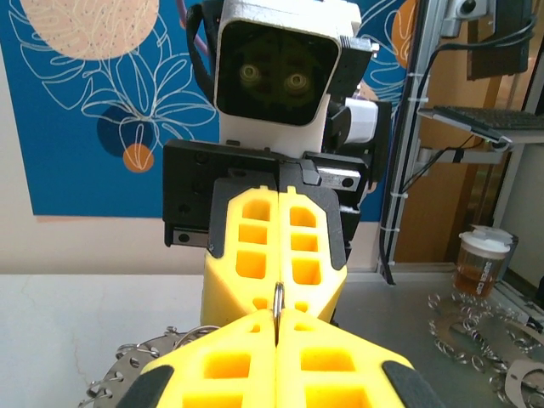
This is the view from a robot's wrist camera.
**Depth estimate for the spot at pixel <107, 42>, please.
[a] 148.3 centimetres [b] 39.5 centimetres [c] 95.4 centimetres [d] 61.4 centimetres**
[d]

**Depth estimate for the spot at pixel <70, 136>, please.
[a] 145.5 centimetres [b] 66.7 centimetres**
[b]

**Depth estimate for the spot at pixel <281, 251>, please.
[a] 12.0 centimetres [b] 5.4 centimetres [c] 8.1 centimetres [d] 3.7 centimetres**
[a]

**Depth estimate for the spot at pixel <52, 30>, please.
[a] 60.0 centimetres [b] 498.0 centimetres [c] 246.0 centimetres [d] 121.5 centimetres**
[a]

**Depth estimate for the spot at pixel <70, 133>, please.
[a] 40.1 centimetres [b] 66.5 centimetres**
[b]

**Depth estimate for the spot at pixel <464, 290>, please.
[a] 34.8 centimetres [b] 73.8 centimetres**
[b]

